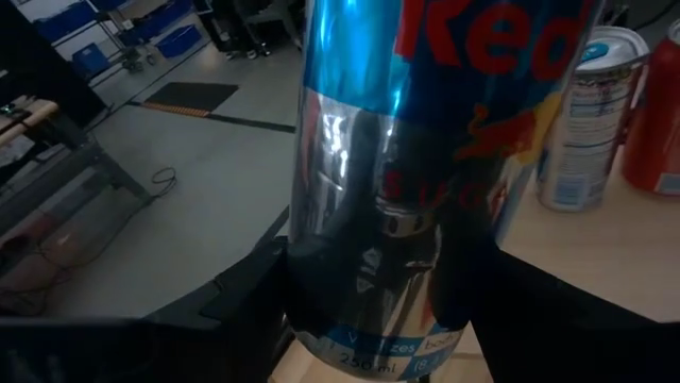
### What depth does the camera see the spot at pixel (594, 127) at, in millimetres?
Approximately 224 millimetres

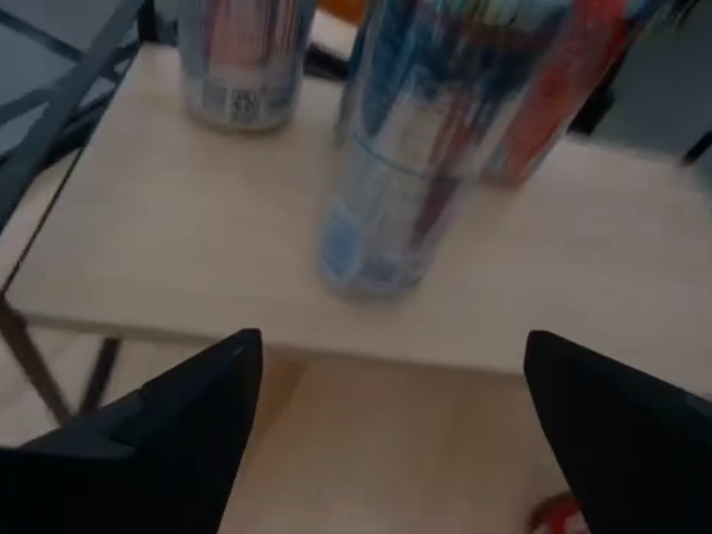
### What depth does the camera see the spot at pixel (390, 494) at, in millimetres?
Approximately 309 millimetres

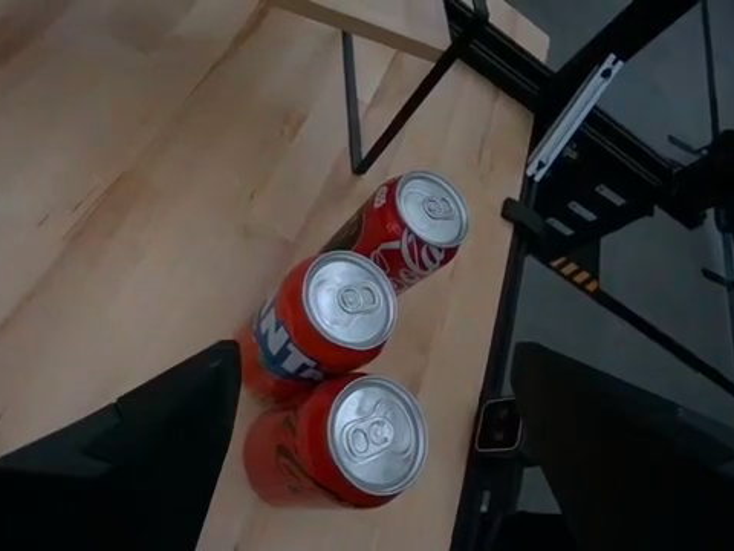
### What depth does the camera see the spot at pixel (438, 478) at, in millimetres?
Approximately 379 millimetres

